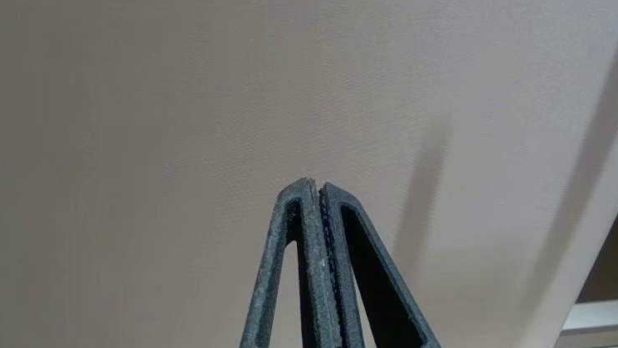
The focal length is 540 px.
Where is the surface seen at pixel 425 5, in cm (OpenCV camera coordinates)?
(8.7, -12.8, 43.2)

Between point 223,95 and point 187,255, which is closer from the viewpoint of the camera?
point 223,95

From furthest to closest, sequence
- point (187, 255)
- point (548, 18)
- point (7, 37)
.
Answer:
point (187, 255) > point (548, 18) > point (7, 37)

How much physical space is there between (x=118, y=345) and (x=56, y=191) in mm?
224

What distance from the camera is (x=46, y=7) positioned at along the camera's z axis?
378 mm

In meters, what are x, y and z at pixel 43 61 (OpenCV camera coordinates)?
(-0.201, -0.084, 0.398)

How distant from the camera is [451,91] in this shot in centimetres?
48.2

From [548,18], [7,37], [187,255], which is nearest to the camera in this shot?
[7,37]

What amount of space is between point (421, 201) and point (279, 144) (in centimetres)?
16.4

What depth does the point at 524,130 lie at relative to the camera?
522mm

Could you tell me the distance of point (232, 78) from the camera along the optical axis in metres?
0.435

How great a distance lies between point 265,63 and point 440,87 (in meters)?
0.153

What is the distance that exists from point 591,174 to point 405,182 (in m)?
0.198

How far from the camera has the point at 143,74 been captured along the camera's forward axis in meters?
0.419

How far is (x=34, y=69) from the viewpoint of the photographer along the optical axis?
1.313 ft

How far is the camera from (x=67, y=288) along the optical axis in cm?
53.0

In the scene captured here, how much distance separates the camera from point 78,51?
0.400 meters

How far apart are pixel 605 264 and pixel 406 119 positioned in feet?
2.448

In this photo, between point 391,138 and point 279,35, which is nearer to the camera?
point 279,35

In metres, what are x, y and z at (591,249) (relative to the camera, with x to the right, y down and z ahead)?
(0.322, 0.088, 0.639)

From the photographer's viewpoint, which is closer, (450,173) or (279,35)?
(279,35)

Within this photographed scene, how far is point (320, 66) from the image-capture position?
0.445 metres

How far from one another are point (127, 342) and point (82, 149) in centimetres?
26.2
